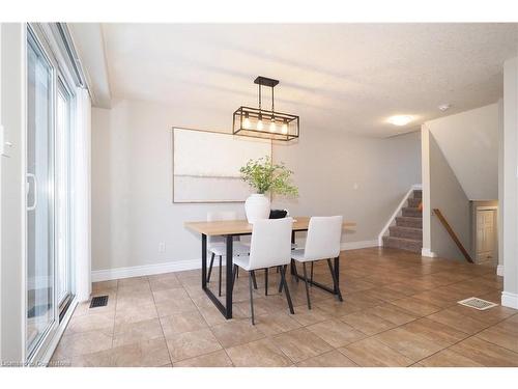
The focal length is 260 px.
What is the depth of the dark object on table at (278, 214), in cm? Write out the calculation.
Endpoints: (269, 214), (287, 214)
Physical size ≈ 21.0 cm
Apparent size = 287 − 269 = 18 px
Depth = focal length × physical size / apparent size = 260 × 21.0 / 18 = 303.3 cm
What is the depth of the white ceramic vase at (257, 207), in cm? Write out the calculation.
Endpoints: (252, 193), (252, 224)
Physical size ≈ 33.3 cm
Apparent size = 224 − 193 = 31 px
Depth = focal length × physical size / apparent size = 260 × 33.3 / 31 = 279.3 cm
